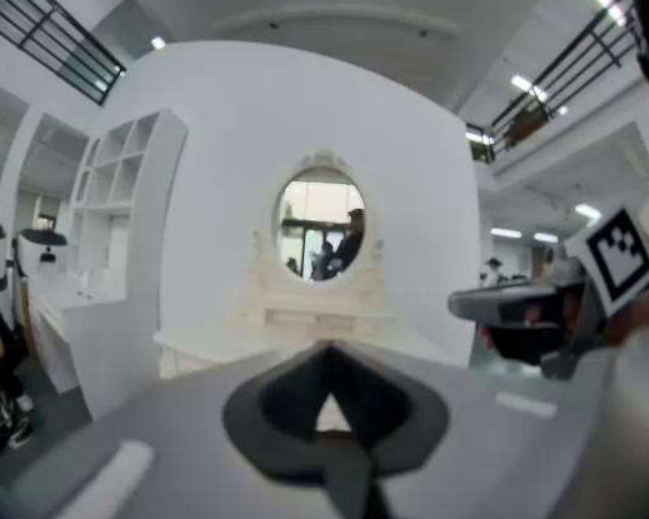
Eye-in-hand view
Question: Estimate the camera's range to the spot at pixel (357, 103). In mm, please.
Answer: I'd say 879 millimetres.

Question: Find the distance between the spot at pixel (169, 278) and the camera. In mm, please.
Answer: The depth is 942 millimetres.

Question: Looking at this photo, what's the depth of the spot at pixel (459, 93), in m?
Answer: It's roughly 2.502 metres from the lens.

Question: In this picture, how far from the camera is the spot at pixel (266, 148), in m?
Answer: 0.889 metres.

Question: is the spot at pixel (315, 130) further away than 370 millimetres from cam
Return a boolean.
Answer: True

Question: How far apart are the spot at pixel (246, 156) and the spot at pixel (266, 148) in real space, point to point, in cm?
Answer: About 12.0 centimetres, straight-line.

